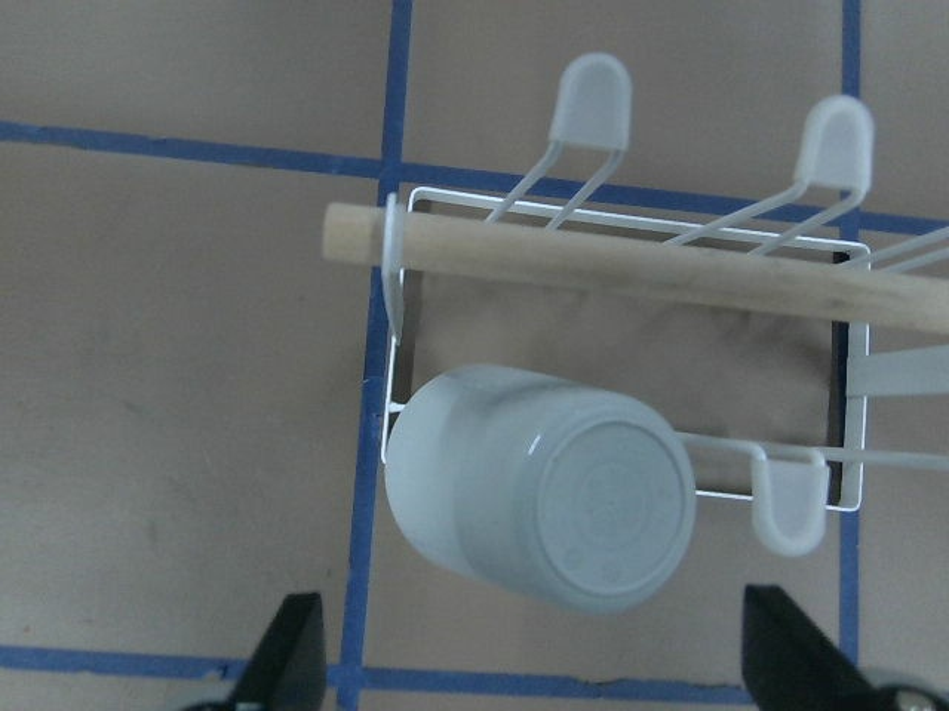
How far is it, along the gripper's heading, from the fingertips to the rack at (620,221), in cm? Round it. about 18 centimeters
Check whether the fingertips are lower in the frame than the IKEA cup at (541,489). yes
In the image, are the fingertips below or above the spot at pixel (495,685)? above
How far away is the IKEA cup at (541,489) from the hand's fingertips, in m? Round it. about 0.03 meters
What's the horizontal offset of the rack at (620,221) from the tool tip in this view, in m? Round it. right: 0.06 meters
